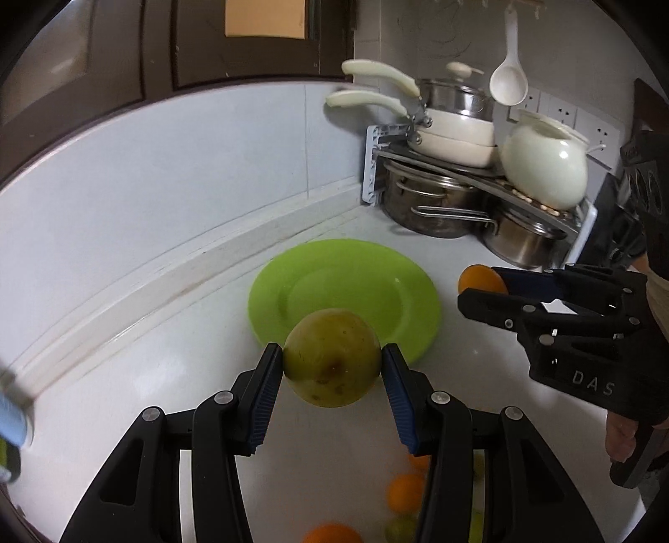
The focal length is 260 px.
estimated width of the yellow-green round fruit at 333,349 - 4 cm.
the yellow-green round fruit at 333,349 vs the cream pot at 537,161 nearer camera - The yellow-green round fruit.
